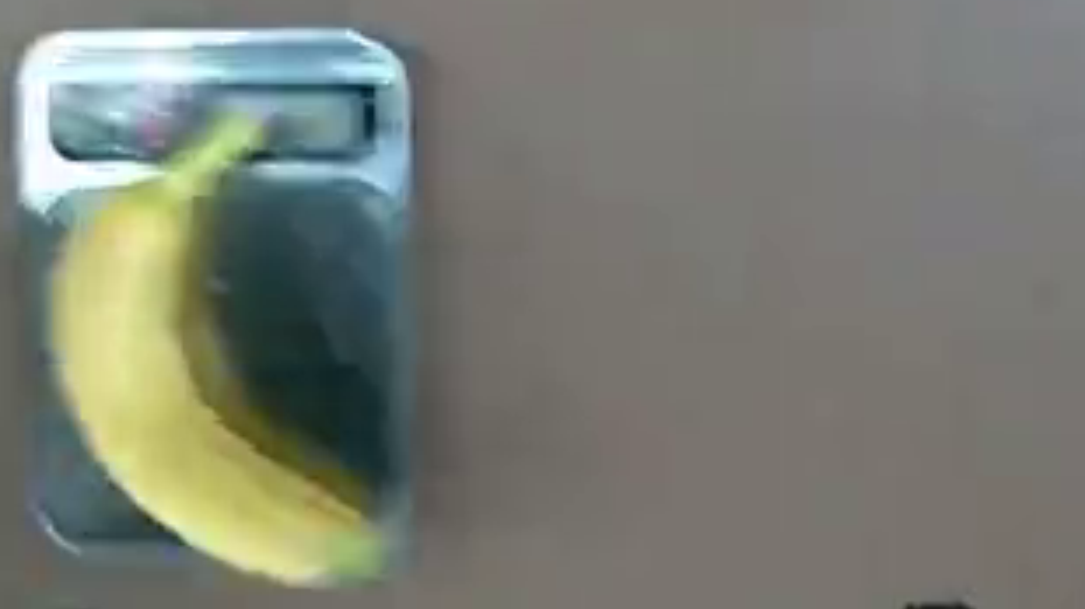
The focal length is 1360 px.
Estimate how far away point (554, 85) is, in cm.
53.2
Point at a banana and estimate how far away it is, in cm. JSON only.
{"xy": [246, 491], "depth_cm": 47.9}
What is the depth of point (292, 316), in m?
0.515
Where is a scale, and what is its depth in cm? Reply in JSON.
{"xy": [309, 264], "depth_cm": 51.5}
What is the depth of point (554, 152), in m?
0.532
